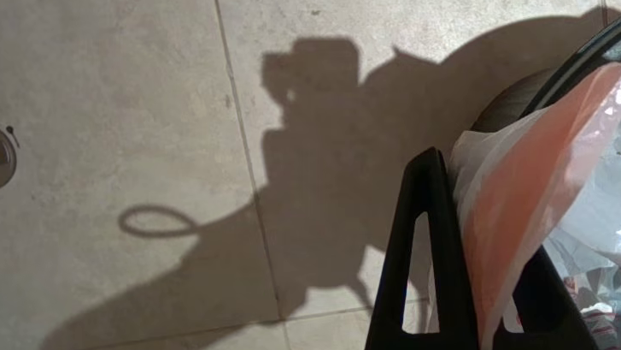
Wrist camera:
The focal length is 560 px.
- From the camera's point of view, is the spot at column 231, row 105 more than 30 cm away?
- yep
- Say the depth of the spot at column 143, row 176.
- 50 cm
- How far off is the spot at column 270, row 75 from whoever took this picture?
- 47 cm
- Need depth of the spot at column 122, row 155 from the camera.
- 49 cm
